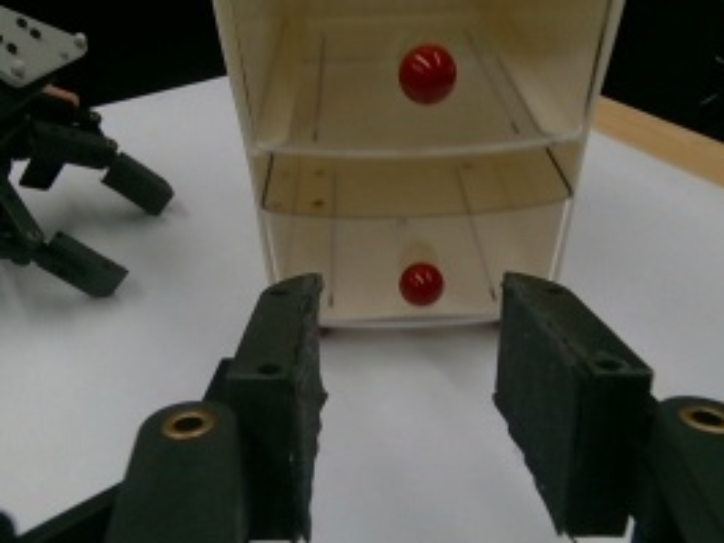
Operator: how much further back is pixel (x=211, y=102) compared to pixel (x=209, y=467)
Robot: 45.8 cm
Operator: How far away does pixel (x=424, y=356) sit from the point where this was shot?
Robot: 27.5 cm
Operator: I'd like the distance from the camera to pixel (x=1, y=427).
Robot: 25.1 cm
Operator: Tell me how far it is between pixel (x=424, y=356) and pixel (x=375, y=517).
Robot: 8.3 cm
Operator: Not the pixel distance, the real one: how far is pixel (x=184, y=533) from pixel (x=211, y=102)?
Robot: 51.1 cm
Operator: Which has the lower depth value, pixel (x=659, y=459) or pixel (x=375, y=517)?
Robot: Pixel (x=659, y=459)
